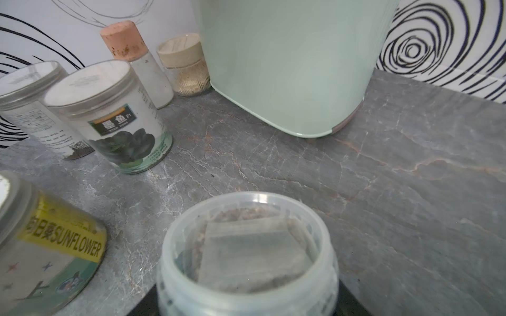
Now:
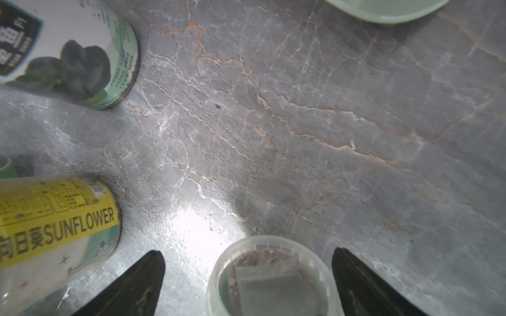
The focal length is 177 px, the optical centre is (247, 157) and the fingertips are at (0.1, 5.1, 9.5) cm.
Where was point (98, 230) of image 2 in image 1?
[82, 257]
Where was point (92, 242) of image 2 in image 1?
[72, 266]
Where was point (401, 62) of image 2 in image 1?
[322, 158]
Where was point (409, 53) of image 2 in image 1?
[325, 154]
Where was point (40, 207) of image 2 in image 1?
[64, 213]
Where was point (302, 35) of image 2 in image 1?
[267, 144]
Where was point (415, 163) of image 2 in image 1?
[344, 215]
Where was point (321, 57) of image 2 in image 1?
[278, 154]
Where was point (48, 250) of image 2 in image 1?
[47, 246]
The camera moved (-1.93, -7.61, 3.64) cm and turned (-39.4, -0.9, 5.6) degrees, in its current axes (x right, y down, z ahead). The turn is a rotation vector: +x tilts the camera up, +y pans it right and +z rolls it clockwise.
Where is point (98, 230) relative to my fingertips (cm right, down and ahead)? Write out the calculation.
In image 1: (82, 257)
Lens distortion: small
Without the rotation = (82, 257) rotated by (39.4, 0.9, -5.6) degrees = (113, 139)
Shift in y = 139 - 230 = -91 px
Pixels from centre = 139 - 157 = -18 px
Depth = (focal length * move down - pixels from centre * move ahead) / shift = (177 * (-7.61) - (-18) * 3.64) / (-91) = (-1346.97 - (-65.52)) / (-91) = -1281.45 / (-91) = 14.1 cm
Right of the camera ≈ -11.9 cm
Down from the camera ≈ 5.5 cm
Offset = (right, down, depth) - fingertips = (-11.9, 5.5, 14.1) - (0.1, 5.1, 9.5) = (-12.0, 0.4, 4.6) cm
Would closing now pinch that exact spot? no
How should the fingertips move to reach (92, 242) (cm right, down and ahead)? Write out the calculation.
In image 1: (72, 266)
Lens distortion: small
Without the rotation = (72, 266) rotated by (39.4, 0.9, -5.6) degrees = (109, 146)
Shift in y = 146 - 242 = -96 px
Pixels from centre = 146 - 157 = -11 px
Depth = (focal length * move down - pixels from centre * move ahead) / shift = (177 * (-7.61) - (-11) * 3.64) / (-96) = (-1346.97 - (-40.04)) / (-96) = -1306.93 / (-96) = 13.6 cm
Right of the camera ≈ -11.9 cm
Down from the camera ≈ 6.1 cm
Offset = (right, down, depth) - fingertips = (-11.9, 6.1, 13.6) - (0.1, 5.1, 9.5) = (-12.0, 1.0, 4.1) cm
Would closing now pinch that exact spot? no
